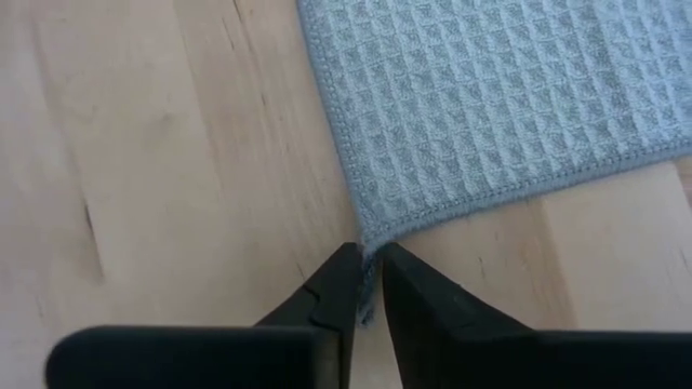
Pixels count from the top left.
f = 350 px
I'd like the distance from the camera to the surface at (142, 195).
10.6 cm

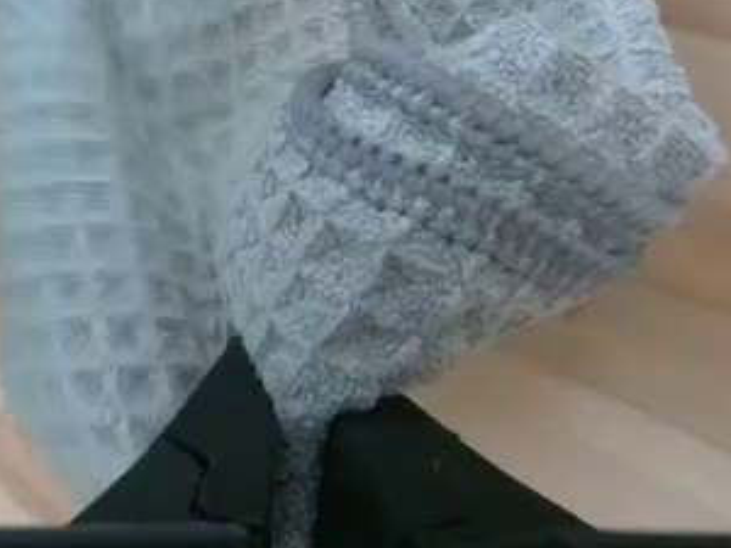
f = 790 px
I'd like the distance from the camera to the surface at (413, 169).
8.9 cm

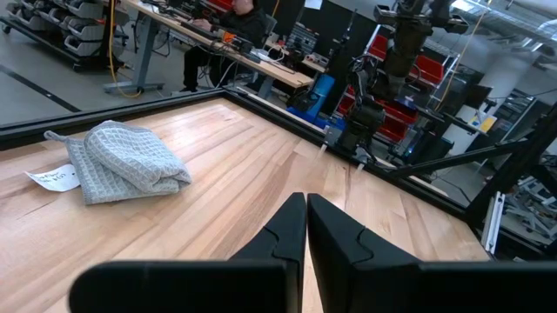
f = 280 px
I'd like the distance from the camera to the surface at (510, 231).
71.8 cm

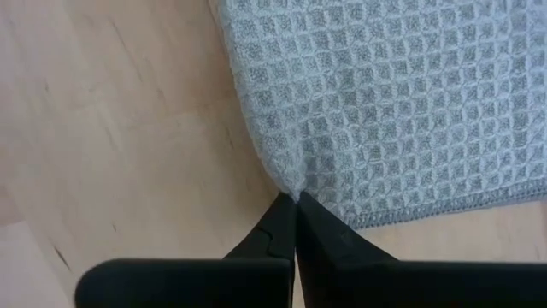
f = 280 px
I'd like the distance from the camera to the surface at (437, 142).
11.0 cm

